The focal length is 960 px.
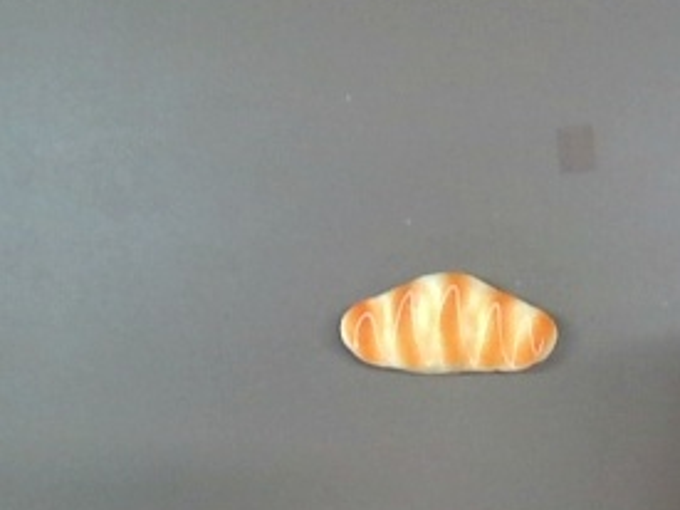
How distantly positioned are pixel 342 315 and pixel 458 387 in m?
0.09

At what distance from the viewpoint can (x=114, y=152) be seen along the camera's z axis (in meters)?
0.68

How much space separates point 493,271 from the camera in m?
0.62

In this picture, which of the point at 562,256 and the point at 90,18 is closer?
the point at 562,256

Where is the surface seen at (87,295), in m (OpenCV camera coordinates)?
(-0.164, 0.029, 0.677)

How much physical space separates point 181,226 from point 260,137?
7.9 cm

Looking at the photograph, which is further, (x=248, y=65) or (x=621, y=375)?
(x=248, y=65)

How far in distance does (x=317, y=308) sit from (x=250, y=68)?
6.41 inches

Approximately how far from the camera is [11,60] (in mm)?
694

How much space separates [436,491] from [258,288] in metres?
0.18

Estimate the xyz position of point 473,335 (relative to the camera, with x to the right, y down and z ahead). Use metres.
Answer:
(0.083, 0.050, 0.588)

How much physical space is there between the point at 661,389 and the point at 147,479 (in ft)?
1.14

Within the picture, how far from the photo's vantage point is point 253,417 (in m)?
0.65

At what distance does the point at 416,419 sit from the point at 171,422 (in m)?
0.16

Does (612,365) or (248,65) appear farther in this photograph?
(248,65)

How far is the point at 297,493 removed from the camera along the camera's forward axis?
641 millimetres

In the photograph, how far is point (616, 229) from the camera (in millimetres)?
607

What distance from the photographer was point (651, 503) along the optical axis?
592 mm

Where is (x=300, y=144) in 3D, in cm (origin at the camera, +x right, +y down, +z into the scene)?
(-2.3, -7.1, 65.2)

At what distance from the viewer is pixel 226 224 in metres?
0.66

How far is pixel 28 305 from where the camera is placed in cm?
68.5
